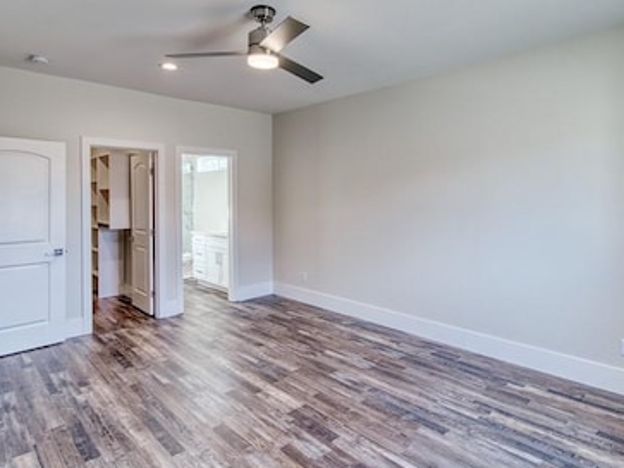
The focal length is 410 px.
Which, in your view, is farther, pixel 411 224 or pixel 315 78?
pixel 411 224

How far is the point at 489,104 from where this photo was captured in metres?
3.59

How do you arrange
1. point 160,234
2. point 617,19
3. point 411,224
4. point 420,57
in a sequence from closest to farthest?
1. point 617,19
2. point 420,57
3. point 411,224
4. point 160,234

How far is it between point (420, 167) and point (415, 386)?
2.15 meters

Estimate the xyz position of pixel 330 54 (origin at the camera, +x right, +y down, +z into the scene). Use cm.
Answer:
(18, -160, 347)

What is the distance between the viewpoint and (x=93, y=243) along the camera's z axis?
22.1 feet

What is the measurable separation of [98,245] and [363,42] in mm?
5138

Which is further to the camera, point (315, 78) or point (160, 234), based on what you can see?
point (160, 234)

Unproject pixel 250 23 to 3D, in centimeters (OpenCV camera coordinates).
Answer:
(-43, -152, 282)

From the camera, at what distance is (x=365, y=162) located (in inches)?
190

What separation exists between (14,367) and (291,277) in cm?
322

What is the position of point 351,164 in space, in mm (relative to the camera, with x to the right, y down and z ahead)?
(511, -887, 4994)

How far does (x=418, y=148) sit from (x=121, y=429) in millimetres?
3492

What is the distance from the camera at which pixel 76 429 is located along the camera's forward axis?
285cm

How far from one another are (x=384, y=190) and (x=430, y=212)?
0.67 meters

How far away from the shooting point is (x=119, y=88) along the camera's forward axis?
4693mm

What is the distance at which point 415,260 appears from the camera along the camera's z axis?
4391 mm

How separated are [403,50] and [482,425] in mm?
2911

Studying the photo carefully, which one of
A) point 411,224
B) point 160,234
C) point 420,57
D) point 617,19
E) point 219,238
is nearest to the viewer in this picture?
point 617,19

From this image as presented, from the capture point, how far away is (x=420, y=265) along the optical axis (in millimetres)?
4346

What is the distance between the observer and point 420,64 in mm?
3685

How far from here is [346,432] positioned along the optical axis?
8.88 ft

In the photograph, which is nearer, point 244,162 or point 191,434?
point 191,434
